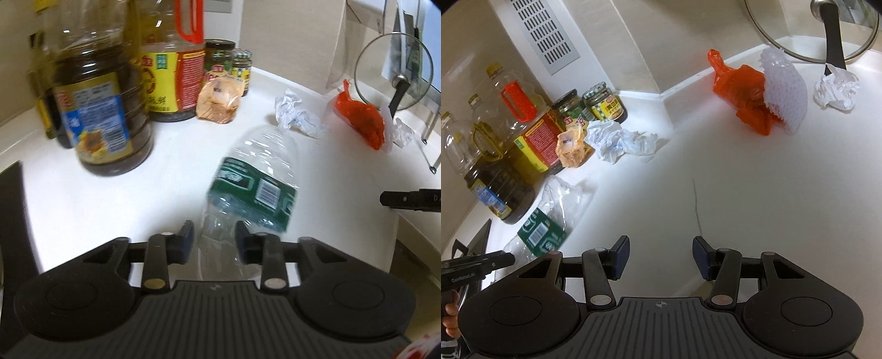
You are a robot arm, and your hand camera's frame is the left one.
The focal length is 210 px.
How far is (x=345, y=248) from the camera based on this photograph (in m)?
0.182

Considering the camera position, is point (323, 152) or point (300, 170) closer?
point (300, 170)

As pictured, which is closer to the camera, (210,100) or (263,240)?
(263,240)

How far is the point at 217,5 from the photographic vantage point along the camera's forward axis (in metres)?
0.314

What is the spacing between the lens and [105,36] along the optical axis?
140 millimetres

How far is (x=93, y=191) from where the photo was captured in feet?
0.714

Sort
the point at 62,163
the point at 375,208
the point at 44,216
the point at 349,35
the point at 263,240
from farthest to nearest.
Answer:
1. the point at 349,35
2. the point at 62,163
3. the point at 375,208
4. the point at 44,216
5. the point at 263,240

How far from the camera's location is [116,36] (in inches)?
5.79

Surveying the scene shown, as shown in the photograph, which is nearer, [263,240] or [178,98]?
[263,240]

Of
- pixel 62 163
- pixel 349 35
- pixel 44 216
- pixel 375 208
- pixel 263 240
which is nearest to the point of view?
pixel 263 240

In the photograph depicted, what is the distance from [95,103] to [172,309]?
187 millimetres

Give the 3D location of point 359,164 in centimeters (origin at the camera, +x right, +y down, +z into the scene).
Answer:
(24.7, -1.7, 29.0)

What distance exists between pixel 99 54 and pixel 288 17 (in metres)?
0.358

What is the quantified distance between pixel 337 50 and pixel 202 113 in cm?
28.6

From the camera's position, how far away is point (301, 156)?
0.949ft

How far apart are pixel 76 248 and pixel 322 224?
26.4 centimetres

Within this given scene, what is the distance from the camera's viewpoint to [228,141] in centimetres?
30.3

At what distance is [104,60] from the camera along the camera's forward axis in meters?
0.149

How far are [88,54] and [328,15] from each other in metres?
0.380

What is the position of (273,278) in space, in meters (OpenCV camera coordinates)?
(0.020, 0.036, 0.063)

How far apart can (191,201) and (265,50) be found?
1.203 feet

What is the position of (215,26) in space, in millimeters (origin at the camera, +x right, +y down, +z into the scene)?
(1, -303, 348)

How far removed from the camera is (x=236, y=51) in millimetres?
360
